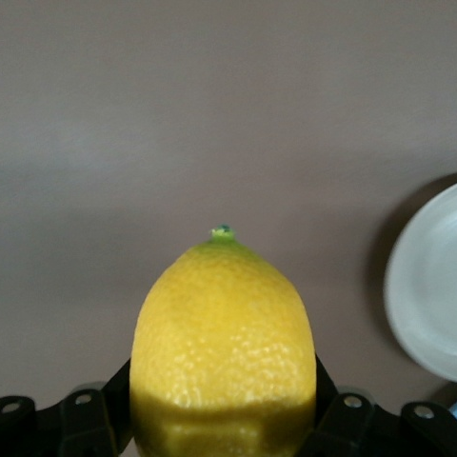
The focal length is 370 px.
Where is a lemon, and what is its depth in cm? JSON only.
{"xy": [223, 370], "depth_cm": 10.1}
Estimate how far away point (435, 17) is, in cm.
30.3
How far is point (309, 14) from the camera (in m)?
0.304
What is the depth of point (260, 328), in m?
0.108
